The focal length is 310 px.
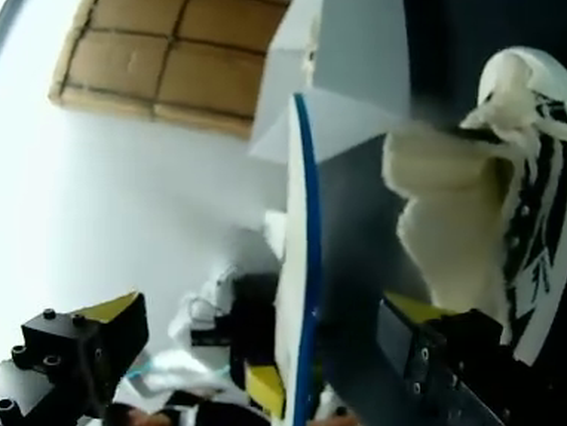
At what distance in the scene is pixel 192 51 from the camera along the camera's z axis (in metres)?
1.321

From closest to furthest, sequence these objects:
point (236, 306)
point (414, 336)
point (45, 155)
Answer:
point (414, 336) < point (236, 306) < point (45, 155)

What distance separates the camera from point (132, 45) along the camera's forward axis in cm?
126.0

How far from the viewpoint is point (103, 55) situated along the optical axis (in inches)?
48.48

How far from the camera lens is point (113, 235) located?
1.406 metres

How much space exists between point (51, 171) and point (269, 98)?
1337mm

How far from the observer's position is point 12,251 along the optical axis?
1.268m

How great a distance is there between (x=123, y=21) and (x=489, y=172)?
170.3cm

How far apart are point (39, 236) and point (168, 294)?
2.577 feet

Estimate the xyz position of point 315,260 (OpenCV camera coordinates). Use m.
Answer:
(0.014, 0.021, 0.136)

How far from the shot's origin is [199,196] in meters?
1.498

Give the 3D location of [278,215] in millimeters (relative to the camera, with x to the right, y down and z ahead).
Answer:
(-23, 13, 1386)

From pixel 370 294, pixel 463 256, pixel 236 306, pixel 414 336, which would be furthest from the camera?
pixel 370 294

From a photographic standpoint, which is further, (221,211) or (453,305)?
(221,211)

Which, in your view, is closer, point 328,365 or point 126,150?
point 328,365

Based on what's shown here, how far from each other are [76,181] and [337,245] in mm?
1426

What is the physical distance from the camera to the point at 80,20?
117.4 centimetres

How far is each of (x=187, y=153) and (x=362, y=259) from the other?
124.2 cm

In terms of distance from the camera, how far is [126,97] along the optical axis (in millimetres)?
1278

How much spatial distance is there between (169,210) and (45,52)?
4.022ft

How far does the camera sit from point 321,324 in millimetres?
507

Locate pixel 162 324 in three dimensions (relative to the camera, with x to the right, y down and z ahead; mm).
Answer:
(-622, 596, 1495)

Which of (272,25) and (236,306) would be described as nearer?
(236,306)
